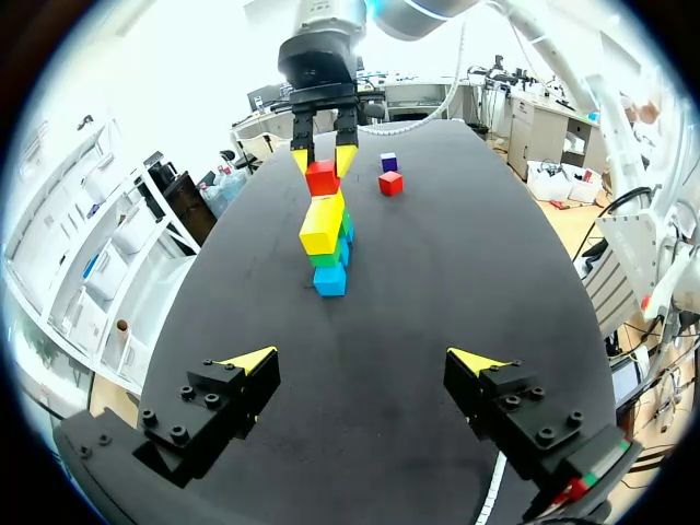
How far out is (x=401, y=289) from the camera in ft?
0.879

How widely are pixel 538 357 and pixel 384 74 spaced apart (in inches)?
116.16

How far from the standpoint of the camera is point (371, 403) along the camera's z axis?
191 mm

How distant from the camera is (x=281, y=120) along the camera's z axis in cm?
273.1

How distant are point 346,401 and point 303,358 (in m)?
0.068

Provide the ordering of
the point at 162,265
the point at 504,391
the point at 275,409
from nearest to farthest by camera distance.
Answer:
1. the point at 504,391
2. the point at 275,409
3. the point at 162,265

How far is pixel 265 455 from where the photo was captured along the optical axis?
0.162 m

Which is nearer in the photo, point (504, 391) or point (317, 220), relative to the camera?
point (504, 391)

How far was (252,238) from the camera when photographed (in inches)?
15.50

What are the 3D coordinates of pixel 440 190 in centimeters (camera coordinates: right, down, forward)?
(14.3, -13.9, 38.1)

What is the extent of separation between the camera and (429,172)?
0.429 m

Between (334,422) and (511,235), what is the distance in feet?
1.088

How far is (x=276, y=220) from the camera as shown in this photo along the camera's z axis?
414 millimetres

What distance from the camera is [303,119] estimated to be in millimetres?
221

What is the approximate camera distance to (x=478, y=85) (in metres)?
1.659

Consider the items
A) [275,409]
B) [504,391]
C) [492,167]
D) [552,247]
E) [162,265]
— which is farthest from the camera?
[162,265]

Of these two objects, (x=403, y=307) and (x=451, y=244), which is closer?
(x=403, y=307)

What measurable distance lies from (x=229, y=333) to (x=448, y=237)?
0.331 meters

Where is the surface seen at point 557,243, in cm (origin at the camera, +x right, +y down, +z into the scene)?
(30.2, -3.8, 25.8)

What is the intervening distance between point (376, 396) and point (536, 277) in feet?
0.795

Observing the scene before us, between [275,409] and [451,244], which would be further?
[451,244]

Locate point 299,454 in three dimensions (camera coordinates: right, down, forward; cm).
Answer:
(-6.0, 18.0, 16.3)

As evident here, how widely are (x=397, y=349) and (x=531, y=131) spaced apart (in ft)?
6.671
